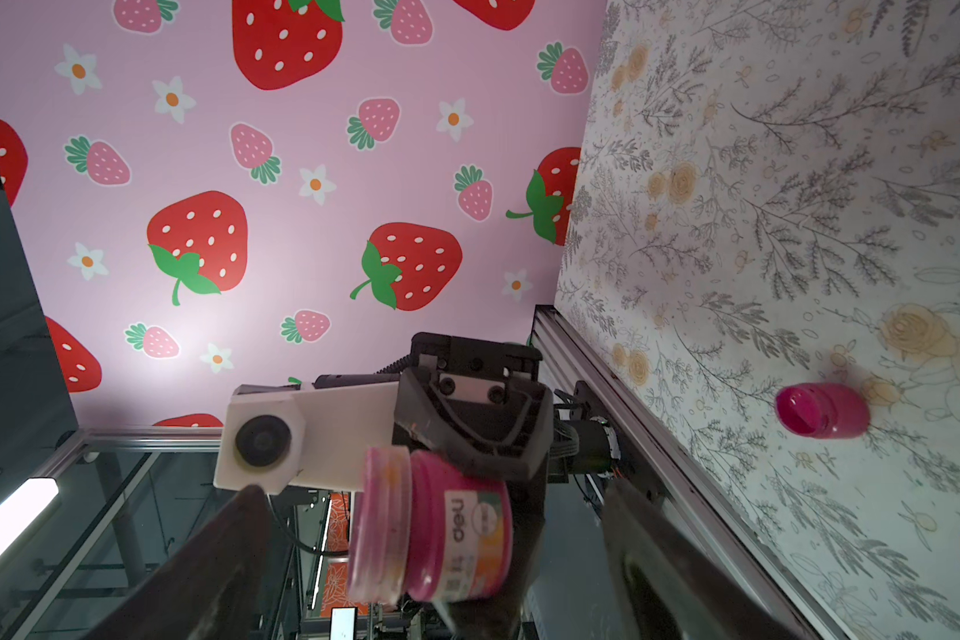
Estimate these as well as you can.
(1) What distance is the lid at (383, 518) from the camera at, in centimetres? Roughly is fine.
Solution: 9 cm
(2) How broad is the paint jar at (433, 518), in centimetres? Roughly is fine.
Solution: 4 cm
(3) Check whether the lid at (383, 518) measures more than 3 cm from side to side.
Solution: No
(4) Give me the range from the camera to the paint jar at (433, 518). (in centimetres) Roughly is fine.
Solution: 9 cm
